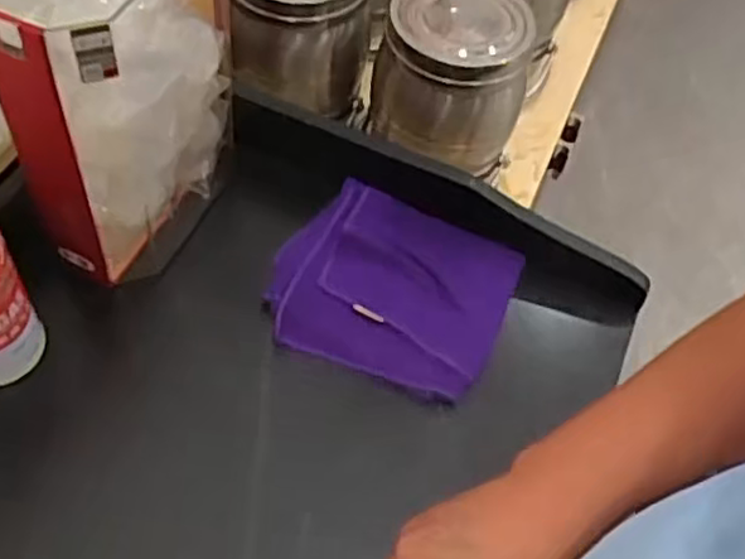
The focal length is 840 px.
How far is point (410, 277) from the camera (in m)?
0.646
